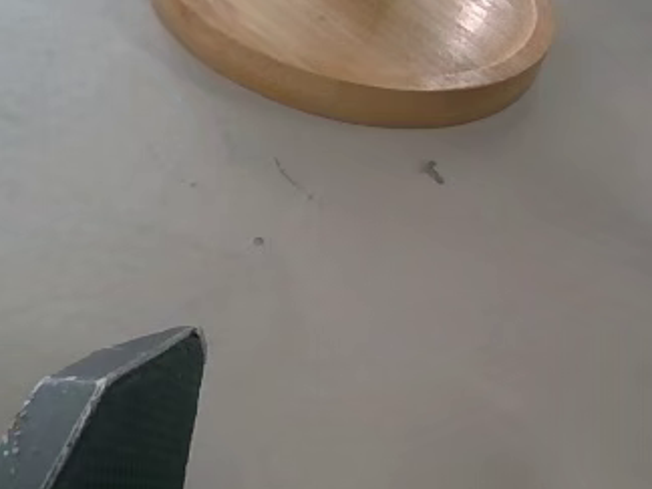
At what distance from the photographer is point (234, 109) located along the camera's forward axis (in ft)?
0.669

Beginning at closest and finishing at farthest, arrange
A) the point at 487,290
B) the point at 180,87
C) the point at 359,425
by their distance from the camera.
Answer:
the point at 359,425, the point at 487,290, the point at 180,87

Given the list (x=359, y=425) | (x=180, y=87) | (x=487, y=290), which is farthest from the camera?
(x=180, y=87)

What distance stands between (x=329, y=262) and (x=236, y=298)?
2.3 cm

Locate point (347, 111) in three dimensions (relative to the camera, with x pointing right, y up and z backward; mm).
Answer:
(6, 34, -208)

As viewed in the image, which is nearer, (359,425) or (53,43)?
(359,425)

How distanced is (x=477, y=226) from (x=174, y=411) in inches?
4.54

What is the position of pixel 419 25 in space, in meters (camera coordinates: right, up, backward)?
(0.028, 0.064, -0.235)

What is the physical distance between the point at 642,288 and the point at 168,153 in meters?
0.115

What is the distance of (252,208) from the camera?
17.9 centimetres

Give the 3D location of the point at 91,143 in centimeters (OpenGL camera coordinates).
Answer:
(-5.1, 2.2, -18.4)

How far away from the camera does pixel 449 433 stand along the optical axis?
0.143 meters

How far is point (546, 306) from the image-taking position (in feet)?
0.565

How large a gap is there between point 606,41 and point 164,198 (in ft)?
0.566

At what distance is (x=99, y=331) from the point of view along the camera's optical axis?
14.7 centimetres

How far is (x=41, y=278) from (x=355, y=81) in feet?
0.304

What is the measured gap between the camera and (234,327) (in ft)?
0.502

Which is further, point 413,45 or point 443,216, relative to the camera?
point 413,45

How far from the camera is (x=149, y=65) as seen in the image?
0.210 m

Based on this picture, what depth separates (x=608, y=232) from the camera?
197 millimetres

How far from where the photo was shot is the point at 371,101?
0.207m

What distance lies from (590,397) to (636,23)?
180mm
